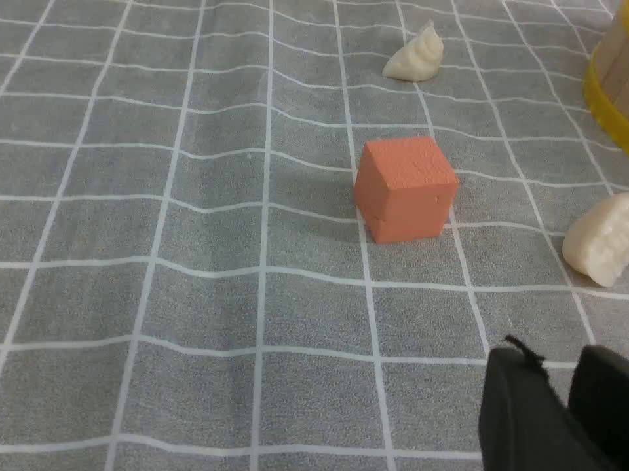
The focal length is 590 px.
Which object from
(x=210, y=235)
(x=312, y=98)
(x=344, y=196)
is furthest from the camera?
(x=312, y=98)

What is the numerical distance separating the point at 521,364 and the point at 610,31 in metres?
0.37

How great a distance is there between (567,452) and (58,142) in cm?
28.6

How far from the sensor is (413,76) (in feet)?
1.28

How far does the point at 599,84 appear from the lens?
389 mm

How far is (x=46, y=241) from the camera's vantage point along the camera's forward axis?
258 mm

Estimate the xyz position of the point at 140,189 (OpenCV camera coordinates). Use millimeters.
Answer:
(-84, -22, 286)

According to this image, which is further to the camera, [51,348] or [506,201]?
[506,201]

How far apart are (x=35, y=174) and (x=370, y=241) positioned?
0.536ft

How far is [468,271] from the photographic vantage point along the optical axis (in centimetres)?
28.0

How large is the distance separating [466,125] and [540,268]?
4.50 inches

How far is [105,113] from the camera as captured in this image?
12.78 inches

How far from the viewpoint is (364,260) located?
27.5cm

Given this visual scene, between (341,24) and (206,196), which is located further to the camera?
(341,24)

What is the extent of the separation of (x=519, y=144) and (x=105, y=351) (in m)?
0.26

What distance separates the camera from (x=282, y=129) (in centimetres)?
33.1

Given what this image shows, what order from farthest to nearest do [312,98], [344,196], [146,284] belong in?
[312,98], [344,196], [146,284]

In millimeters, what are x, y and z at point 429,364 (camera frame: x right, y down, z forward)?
(47, 53, 241)

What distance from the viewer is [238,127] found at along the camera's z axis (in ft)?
1.07

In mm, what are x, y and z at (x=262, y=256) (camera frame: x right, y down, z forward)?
(-23, 9, 266)

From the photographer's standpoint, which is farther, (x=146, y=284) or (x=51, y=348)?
(x=146, y=284)

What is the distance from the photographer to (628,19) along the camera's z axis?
0.36m

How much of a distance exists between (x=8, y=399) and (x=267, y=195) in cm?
14.2
